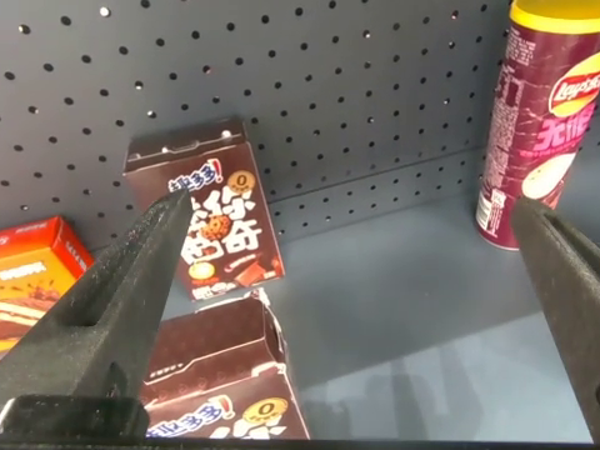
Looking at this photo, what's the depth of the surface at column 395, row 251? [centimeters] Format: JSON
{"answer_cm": 39.8}

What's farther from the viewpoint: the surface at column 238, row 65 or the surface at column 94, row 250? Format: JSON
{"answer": "surface at column 94, row 250"}

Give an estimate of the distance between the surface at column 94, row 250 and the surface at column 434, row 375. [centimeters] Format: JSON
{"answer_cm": 31.6}

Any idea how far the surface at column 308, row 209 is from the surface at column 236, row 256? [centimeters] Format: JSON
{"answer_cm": 8.9}

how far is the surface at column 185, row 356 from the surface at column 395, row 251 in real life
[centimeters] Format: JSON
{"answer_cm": 27.4}

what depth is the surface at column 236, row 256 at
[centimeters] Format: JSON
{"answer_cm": 36.4}

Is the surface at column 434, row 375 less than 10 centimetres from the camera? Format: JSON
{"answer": false}

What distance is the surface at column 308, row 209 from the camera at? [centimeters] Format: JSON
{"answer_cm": 40.8}

